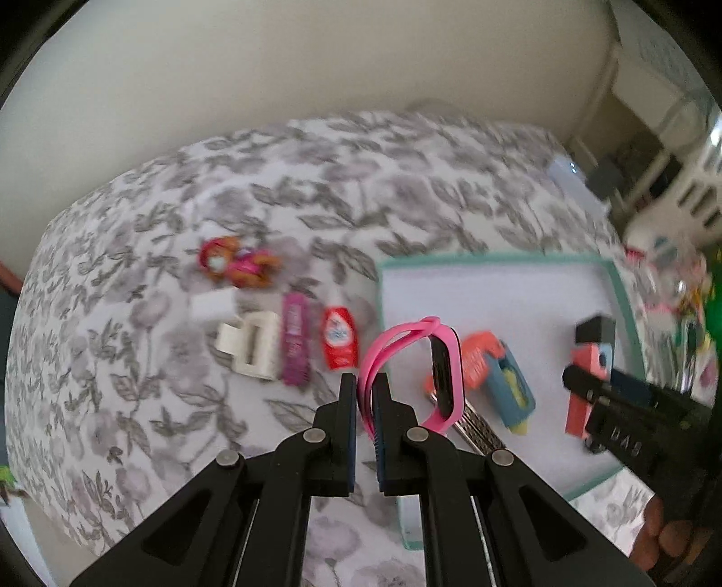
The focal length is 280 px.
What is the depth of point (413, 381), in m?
0.22
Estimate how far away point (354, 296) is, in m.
0.25
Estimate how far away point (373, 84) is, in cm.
34.3
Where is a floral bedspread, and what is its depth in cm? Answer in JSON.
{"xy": [124, 290], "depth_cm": 25.4}
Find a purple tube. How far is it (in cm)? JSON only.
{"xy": [297, 365], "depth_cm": 21.8}
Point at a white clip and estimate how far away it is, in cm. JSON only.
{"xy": [252, 343], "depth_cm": 21.3}
